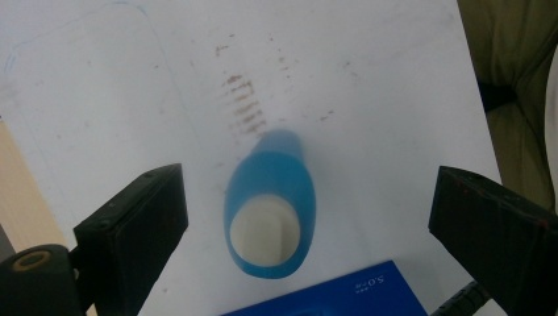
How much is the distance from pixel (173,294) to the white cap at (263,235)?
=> 0.280 m
